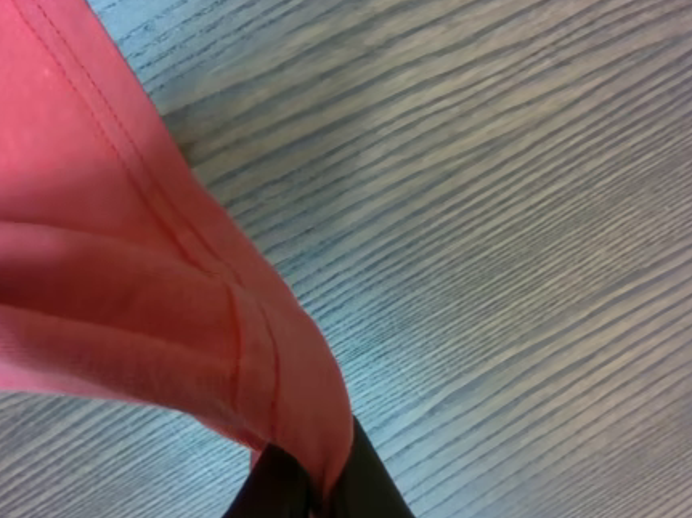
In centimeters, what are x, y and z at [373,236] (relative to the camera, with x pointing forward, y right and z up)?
(20.7, 1.0, 0.9)

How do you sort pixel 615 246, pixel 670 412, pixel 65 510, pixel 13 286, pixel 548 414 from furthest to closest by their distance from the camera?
1. pixel 670 412
2. pixel 548 414
3. pixel 615 246
4. pixel 65 510
5. pixel 13 286

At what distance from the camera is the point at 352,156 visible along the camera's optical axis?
0.194 m

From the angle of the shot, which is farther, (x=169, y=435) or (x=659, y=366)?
(x=659, y=366)

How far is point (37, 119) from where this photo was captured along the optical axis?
0.516 feet

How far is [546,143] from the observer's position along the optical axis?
0.213 m

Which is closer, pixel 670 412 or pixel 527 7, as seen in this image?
pixel 527 7

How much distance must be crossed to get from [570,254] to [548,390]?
0.232ft

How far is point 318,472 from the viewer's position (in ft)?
0.240

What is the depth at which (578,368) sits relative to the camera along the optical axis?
0.851 feet

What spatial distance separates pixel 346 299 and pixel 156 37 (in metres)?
0.118

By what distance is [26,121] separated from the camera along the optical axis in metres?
0.156

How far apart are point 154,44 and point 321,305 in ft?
0.371

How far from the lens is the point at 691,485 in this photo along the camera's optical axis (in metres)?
0.314

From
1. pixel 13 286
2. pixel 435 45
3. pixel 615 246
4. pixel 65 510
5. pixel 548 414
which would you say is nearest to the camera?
pixel 13 286

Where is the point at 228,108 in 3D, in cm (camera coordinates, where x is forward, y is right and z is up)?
(17.6, -4.0, 5.2)

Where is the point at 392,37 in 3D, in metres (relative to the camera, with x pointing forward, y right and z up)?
(0.183, 0.016, 0.078)

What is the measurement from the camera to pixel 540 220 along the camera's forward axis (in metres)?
0.225

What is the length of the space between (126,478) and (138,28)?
0.580 ft

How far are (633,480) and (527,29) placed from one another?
0.251 meters

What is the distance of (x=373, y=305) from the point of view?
21.8cm

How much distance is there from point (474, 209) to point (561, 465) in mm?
157

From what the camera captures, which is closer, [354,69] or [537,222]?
[354,69]
